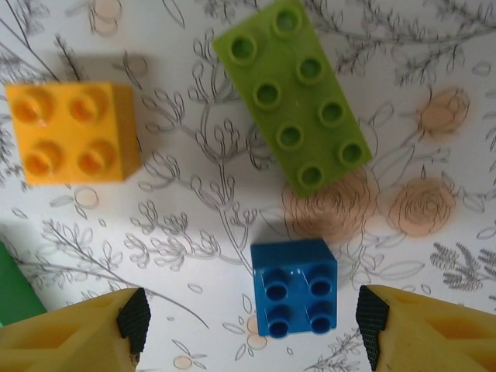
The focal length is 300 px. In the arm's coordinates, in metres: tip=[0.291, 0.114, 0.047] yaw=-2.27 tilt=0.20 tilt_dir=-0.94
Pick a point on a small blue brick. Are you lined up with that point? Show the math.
Small blue brick: at (295, 273)
Where the gripper would land: (250, 267)
Offset right in the image ≈ 0.017 m
Offset up in the image ≈ -0.001 m
Image right, in the arm's axes = (cos(yaw), sin(yaw)) = (cos(-2.27), sin(-2.27)) = (-0.644, -0.765)
Image up, in the arm's axes = (-sin(yaw), cos(yaw)) = (0.765, -0.644)
Move = offset right × image right + offset up × image up = 0.017 × (-0.644, -0.765) + (-0.001) × (0.765, -0.644) = (-0.012, -0.012) m
Target = tip + move = (0.291, 0.114) + (-0.012, -0.012) = (0.279, 0.102) m
Length of the move = √((-0.012)² + (-0.012)²) = 0.017 m
Lined up (within 0.02 m)? 0.017 < 0.02, so yes
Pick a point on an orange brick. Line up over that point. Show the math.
Orange brick: at (74, 128)
Where the gripper would land: (250, 267)
Offset right in the image ≈ -0.054 m
Offset up in the image ≈ 0.052 m
Image right, in the arm's axes = (cos(yaw), sin(yaw)) = (cos(-2.27), sin(-2.27)) = (-0.644, -0.765)
Image up, in the arm's axes = (-sin(yaw), cos(yaw)) = (0.765, -0.644)
Move = offset right × image right + offset up × image up = -0.054 × (-0.644, -0.765) + 0.052 × (0.765, -0.644) = (0.075, 0.008) m
Target = tip + move = (0.291, 0.114) + (0.075, 0.008) = (0.366, 0.122) m
Length of the move = √(0.075² + 0.008²) = 0.075 m
Already lined up (within 0.02 m)? 0.075 ≥ 0.02, so no
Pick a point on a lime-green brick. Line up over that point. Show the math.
Lime-green brick: at (273, 57)
Where the gripper would land: (250, 267)
Offset right in the image ≈ 0.009 m
Offset up in the image ≈ 0.074 m
Image right, in the arm's axes = (cos(yaw), sin(yaw)) = (cos(-2.27), sin(-2.27)) = (-0.644, -0.765)
Image up, in the arm's axes = (-sin(yaw), cos(yaw)) = (0.765, -0.644)
Move = offset right × image right + offset up × image up = 0.009 × (-0.644, -0.765) + 0.074 × (0.765, -0.644) = (0.051, -0.055) m
Target = tip + move = (0.291, 0.114) + (0.051, -0.055) = (0.342, 0.059) m
Length of the move = √(0.051² + (-0.055)²) = 0.075 m
Already lined up (within 0.02 m)? 0.075 ≥ 0.02, so no
